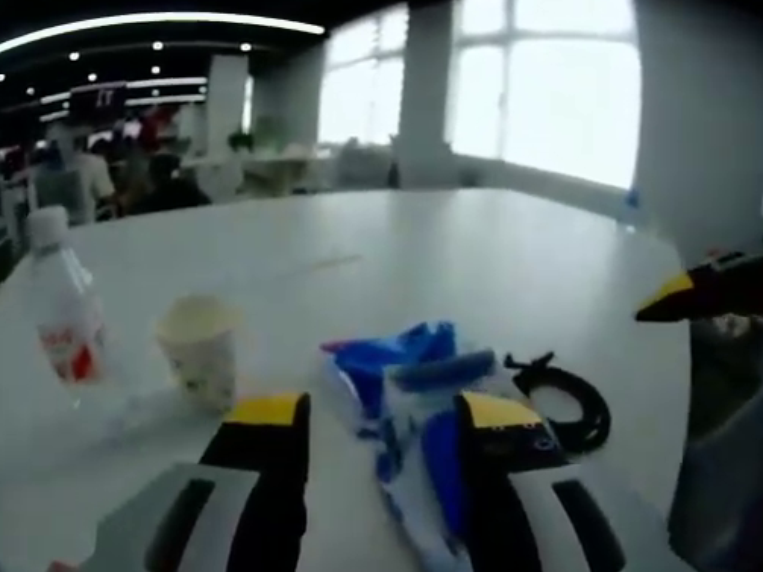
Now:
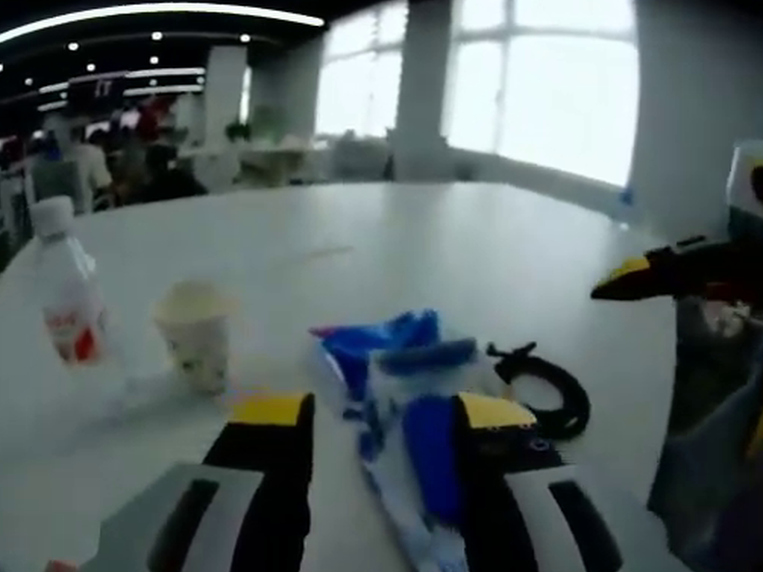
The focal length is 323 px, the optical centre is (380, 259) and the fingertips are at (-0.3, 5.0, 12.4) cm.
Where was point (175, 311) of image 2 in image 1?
[178, 328]
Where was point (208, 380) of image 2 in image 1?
[213, 398]
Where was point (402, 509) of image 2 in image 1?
[424, 532]
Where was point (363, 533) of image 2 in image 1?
[380, 551]
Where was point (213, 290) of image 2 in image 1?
[217, 304]
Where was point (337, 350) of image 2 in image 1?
[350, 367]
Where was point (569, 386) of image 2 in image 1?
[589, 396]
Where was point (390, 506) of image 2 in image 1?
[412, 530]
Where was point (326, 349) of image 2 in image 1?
[339, 366]
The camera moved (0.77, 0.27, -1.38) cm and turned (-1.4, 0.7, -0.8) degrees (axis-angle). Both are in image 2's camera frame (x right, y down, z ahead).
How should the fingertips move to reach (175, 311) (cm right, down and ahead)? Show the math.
Same point in image 1: (178, 328)
Lens distortion: too large to triangulate
Depth ≈ 21.7 cm
Right of the camera ≈ -16.3 cm
Down from the camera ≈ 4.1 cm
From the fingertips = (right, down, depth) - fingertips = (-16.3, 4.1, 21.7) - (-0.3, 5.0, 12.4) = (-16.0, -0.9, 9.3) cm
Would the fingertips close on that exact spot? no
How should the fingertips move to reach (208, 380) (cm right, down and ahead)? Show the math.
Same point in image 1: (213, 398)
Lens distortion: too large to triangulate
Depth ≈ 22.9 cm
Right of the camera ≈ -14.4 cm
Down from the camera ≈ 10.1 cm
From the fingertips = (right, down, depth) - fingertips = (-14.4, 10.1, 22.9) - (-0.3, 5.0, 12.4) = (-14.1, 5.1, 10.5) cm
Would the fingertips close on that exact spot? no
